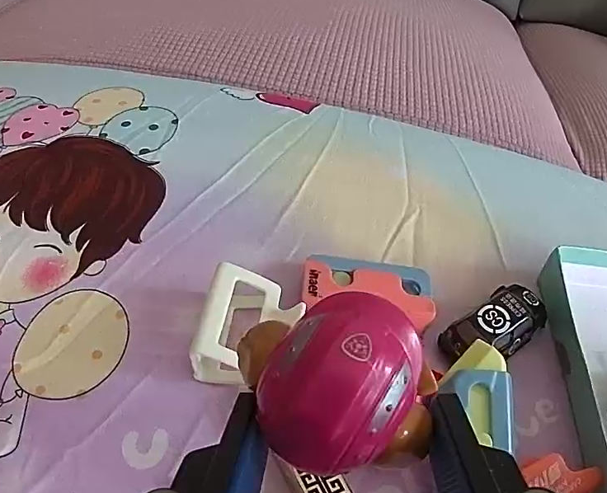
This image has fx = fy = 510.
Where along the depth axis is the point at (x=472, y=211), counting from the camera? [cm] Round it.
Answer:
34 cm
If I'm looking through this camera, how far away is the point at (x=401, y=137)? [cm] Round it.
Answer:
39 cm
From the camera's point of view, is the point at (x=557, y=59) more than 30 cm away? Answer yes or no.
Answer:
yes
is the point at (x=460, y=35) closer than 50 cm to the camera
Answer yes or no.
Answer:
no
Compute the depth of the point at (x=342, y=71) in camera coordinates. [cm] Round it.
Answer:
47 cm
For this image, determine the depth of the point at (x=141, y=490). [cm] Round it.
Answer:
19 cm
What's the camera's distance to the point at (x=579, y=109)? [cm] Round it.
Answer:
56 cm
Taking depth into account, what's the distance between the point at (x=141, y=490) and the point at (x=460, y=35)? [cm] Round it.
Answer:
62 cm
